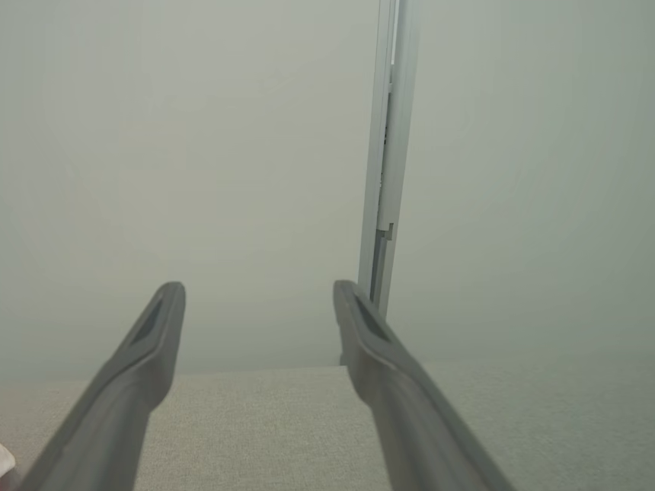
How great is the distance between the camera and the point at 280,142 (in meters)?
0.653

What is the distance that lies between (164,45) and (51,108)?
20.5cm

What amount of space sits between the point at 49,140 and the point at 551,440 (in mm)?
742

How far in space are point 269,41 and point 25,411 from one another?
61.2cm

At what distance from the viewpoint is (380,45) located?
2.190 feet

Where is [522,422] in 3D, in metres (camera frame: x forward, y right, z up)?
(0.394, 0.185, -0.170)

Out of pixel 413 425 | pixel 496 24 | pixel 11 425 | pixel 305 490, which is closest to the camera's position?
pixel 413 425

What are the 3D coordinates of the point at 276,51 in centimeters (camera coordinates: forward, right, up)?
(61.6, -8.3, 32.2)

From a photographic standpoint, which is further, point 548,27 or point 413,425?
point 548,27

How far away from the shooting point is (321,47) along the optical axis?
0.637m

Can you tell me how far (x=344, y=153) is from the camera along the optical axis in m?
0.694

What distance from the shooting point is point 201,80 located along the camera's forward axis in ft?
1.931

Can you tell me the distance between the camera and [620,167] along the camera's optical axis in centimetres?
84.8

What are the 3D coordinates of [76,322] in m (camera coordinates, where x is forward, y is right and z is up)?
(0.610, -0.443, -0.139)

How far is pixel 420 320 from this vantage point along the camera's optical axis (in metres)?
0.835

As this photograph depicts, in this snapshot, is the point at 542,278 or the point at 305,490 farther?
the point at 542,278

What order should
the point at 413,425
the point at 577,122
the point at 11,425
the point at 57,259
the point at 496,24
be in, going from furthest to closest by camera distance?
1. the point at 577,122
2. the point at 496,24
3. the point at 57,259
4. the point at 11,425
5. the point at 413,425

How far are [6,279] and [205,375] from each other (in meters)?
0.424

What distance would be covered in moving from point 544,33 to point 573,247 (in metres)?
0.429

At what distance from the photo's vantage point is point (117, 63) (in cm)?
54.1

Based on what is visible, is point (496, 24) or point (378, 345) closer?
point (378, 345)

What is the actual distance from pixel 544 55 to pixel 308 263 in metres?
0.581

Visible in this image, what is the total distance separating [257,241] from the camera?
0.681 metres
